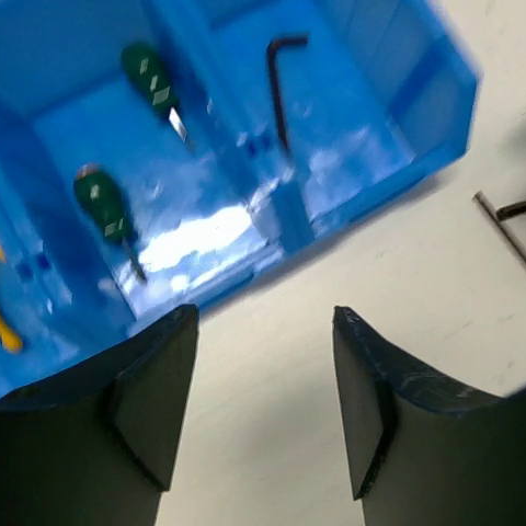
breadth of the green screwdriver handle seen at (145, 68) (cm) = 2.8
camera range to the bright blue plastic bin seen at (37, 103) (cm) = 34.4
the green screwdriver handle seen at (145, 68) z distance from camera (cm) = 33.7
